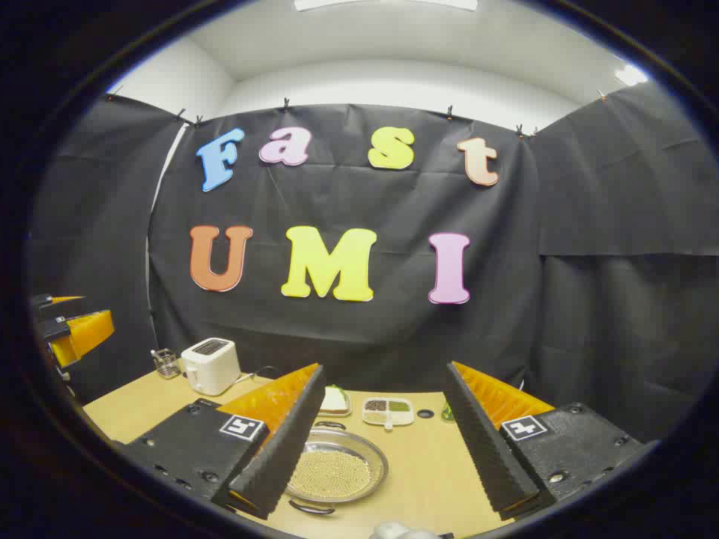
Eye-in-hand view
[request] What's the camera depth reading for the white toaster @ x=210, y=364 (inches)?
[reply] I'd estimate 23.1 in.
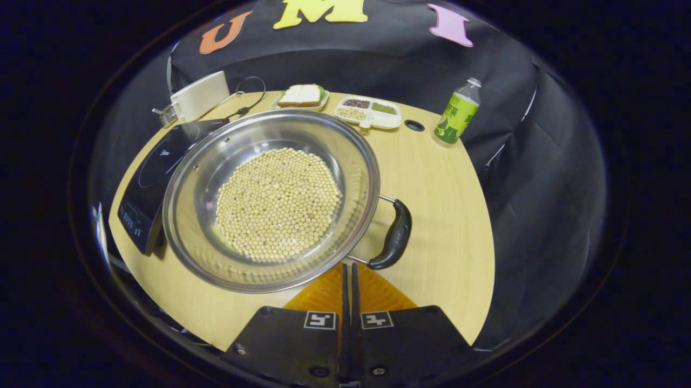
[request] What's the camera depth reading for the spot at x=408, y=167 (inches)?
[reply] I'd estimate 11.9 in.
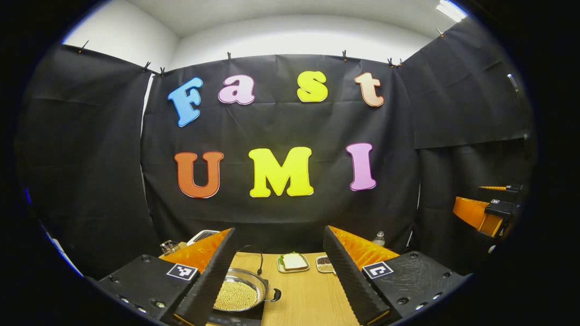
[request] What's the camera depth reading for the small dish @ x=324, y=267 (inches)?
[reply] I'd estimate 24.3 in.
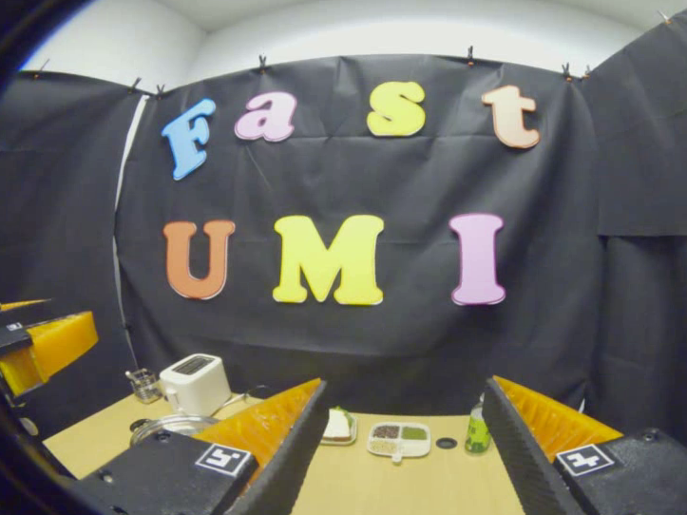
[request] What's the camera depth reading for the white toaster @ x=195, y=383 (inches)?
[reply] I'd estimate 28.2 in.
